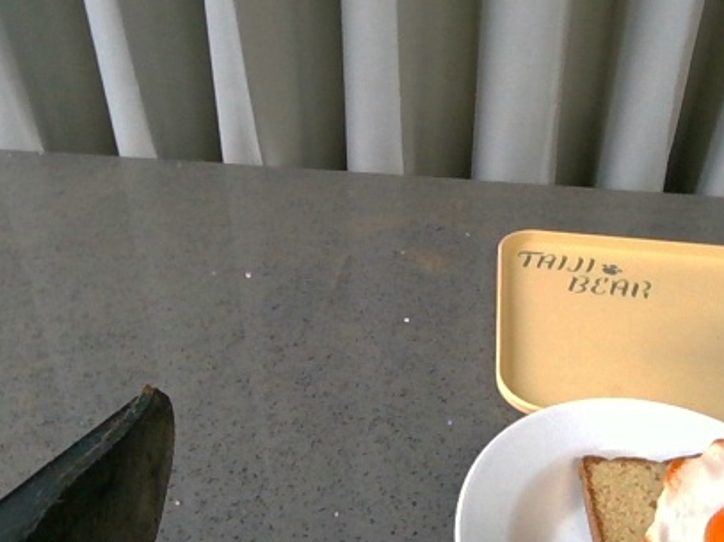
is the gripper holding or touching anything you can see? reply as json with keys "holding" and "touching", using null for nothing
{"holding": null, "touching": null}
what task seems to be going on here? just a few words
preparing or serving food
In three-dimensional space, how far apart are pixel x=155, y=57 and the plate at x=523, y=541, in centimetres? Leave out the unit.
56.7
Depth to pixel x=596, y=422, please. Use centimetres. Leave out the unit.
39.3
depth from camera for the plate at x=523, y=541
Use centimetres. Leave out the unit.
34.9
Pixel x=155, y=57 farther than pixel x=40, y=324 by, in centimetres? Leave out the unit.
17.3
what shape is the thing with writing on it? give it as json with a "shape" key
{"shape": "rectangle with rounded corners"}
